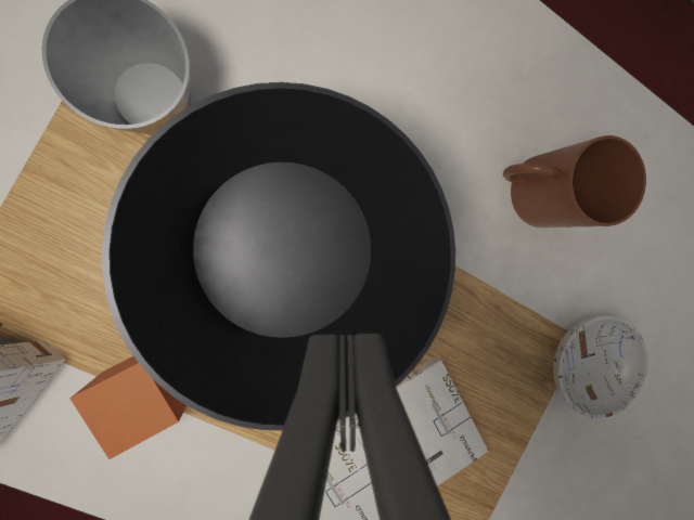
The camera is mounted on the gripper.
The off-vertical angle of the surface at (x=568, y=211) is 0 deg.
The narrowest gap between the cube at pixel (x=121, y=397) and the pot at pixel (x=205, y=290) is 4.4 cm.
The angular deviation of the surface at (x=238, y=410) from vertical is 0 deg.
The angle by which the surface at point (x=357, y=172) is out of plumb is 9 deg.
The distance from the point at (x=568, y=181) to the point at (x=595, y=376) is 26.9 cm.
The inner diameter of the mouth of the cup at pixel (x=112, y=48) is 9.4 cm.
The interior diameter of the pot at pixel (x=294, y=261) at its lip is 21.5 cm.
